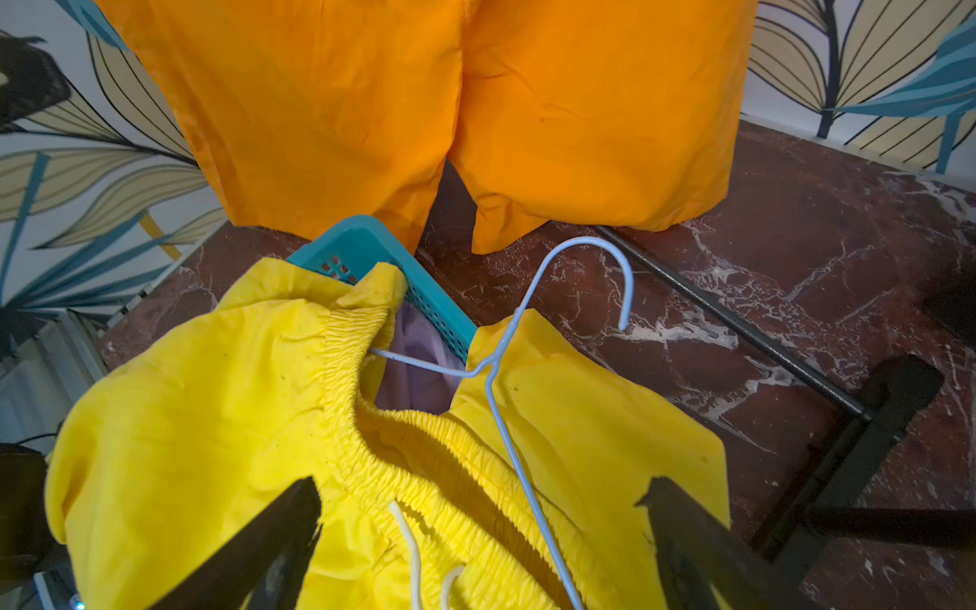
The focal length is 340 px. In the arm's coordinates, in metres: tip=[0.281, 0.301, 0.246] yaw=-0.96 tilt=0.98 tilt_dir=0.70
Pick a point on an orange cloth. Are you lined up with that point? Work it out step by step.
Orange cloth: pixel (313, 94)
Where the gripper would land if lowered vertically: (507, 501)
Offset right in the image ≈ -0.166 m
Offset up in the image ≈ 0.304 m
Image right, in the arm's axes = (cos(yaw), sin(yaw)) = (cos(-0.96), sin(-0.96)) = (0.574, -0.819)
Image up, in the arm's axes = (-sin(yaw), cos(yaw)) = (0.819, 0.574)
Move = offset right * image right + offset up * image up = -0.166 * (0.574, -0.819) + 0.304 * (0.819, 0.574) = (0.154, 0.310) m
Target = tip + move = (0.281, 0.301) + (0.154, 0.310) = (0.435, 0.611) m
Length of the move = sqrt(0.154^2 + 0.310^2) = 0.346 m
Lined up (within 0.02 m)? 0.346 >= 0.02, so no
